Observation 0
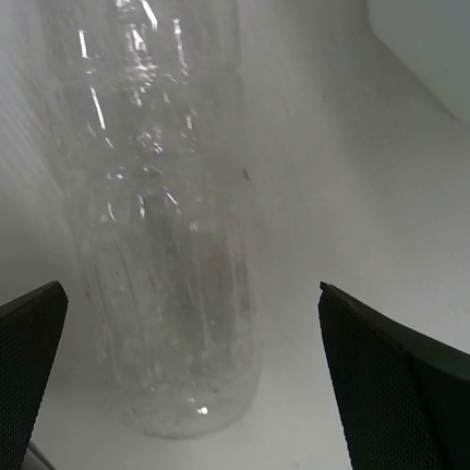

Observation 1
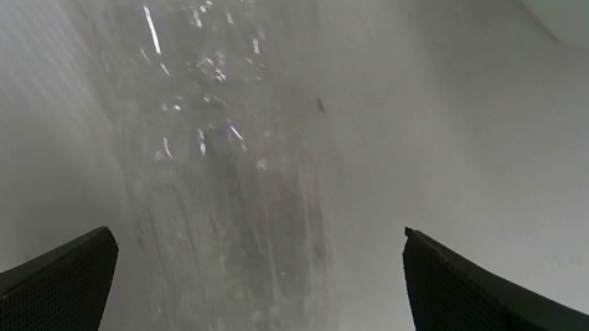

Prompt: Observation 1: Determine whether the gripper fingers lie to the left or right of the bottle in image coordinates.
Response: right

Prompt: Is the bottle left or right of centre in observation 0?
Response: left

